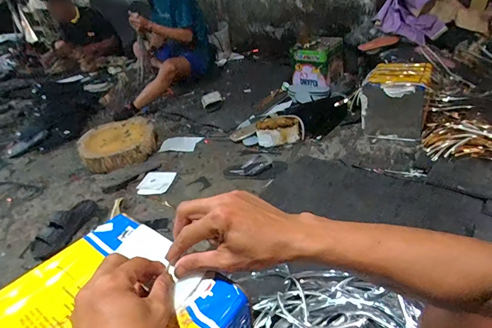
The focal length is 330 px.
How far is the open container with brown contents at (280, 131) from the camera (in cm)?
153.6
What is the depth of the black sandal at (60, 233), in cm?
117.9
